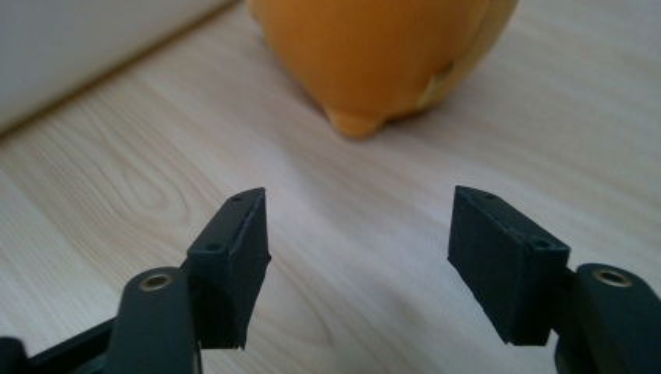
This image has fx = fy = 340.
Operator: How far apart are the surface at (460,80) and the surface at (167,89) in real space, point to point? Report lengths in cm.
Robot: 16 centimeters
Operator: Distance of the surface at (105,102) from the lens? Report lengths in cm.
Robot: 18 centimeters
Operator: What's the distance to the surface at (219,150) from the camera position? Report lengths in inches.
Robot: 7 inches
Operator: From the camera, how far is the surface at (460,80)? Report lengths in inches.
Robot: 6 inches
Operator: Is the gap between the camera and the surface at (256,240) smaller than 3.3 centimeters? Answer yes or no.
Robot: no
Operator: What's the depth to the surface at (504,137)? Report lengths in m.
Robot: 0.17 meters
